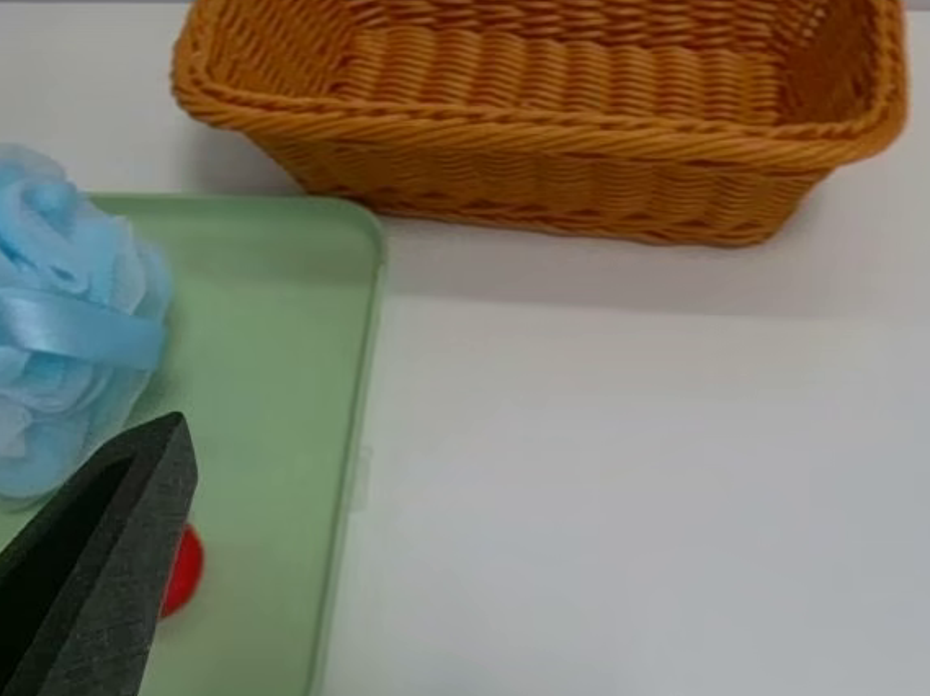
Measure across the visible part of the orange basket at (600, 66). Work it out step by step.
Real span ≈ 28.7 cm
Edge pixels: (175, 71), (904, 71)
Apparent span = 904 - 175 = 729 px
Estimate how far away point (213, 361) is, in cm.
45.5
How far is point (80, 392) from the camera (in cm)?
37.4
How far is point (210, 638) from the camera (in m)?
0.39
